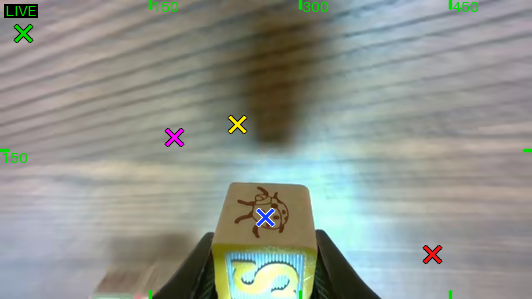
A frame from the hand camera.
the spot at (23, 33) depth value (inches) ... 4.8
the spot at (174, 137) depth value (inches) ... 5.4
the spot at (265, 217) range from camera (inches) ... 3.4
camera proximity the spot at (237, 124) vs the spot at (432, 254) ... spot at (237, 124)
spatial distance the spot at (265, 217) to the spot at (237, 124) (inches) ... 2.2
